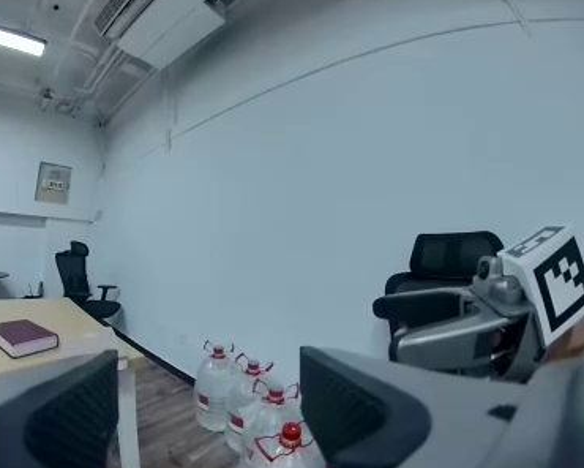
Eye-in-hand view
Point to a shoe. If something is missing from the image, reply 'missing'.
missing
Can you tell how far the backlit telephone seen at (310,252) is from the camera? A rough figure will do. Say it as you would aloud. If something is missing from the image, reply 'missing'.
missing
Give me the depth of the point at (95,163). A rough figure will do. Say it as you would aloud.
two hundred fifty-seven centimetres
